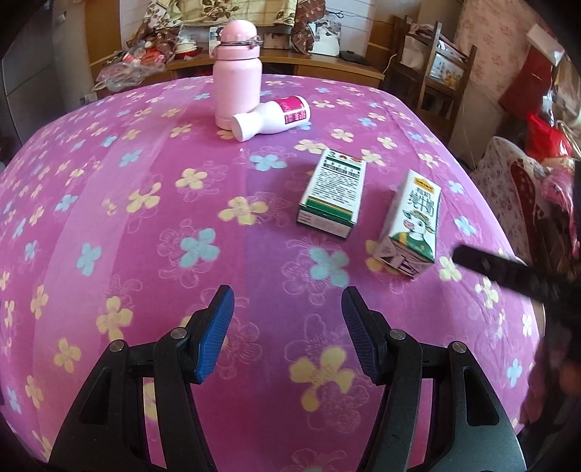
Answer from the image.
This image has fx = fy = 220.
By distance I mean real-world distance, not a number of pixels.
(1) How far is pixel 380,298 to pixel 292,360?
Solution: It's about 8.9cm.
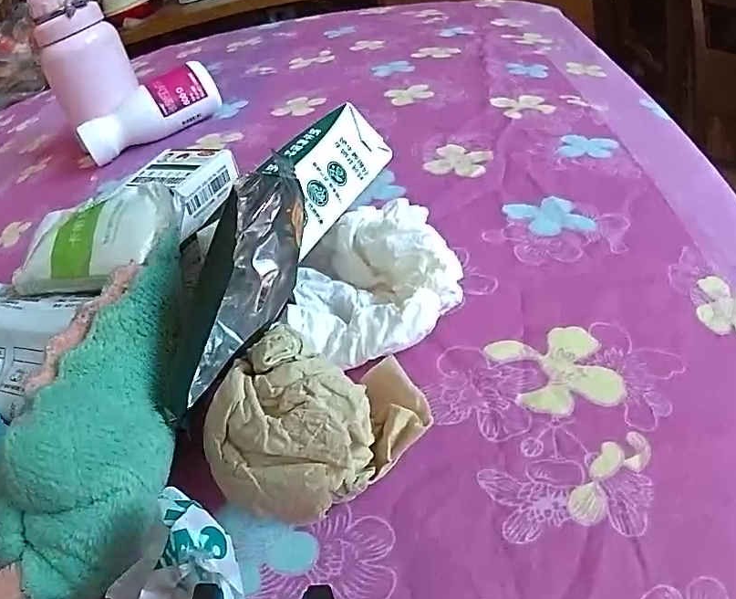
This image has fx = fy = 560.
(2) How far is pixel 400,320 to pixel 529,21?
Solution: It's about 55.4cm.
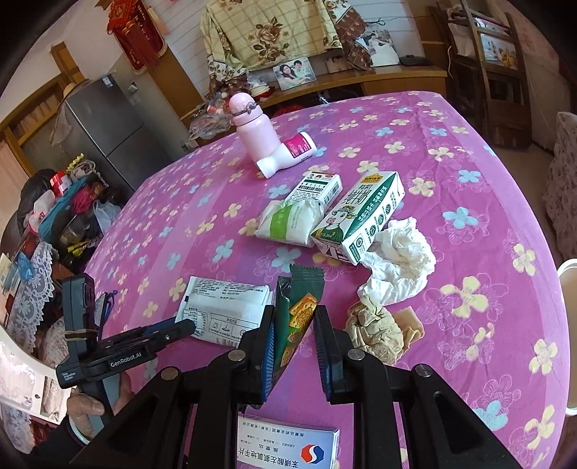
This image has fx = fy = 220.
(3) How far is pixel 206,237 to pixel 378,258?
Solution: It's about 29.2cm.
